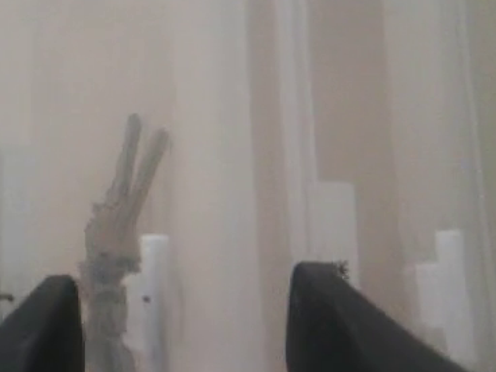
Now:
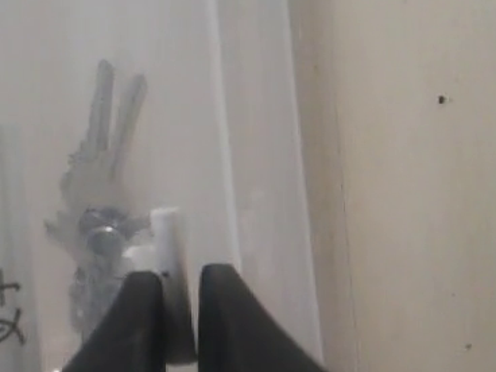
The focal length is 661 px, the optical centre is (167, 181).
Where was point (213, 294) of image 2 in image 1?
on the gripper
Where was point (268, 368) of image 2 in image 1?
on the gripper
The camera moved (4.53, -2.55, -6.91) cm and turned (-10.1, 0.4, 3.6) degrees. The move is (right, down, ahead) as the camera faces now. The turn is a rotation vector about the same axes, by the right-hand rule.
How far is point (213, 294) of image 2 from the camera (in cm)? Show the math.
Same point in image 1: it moves with the camera, so can't triangulate
Estimated depth: about 10.8 cm
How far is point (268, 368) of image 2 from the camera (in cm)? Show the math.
Same point in image 1: it moves with the camera, so can't triangulate
Estimated depth: about 8.2 cm
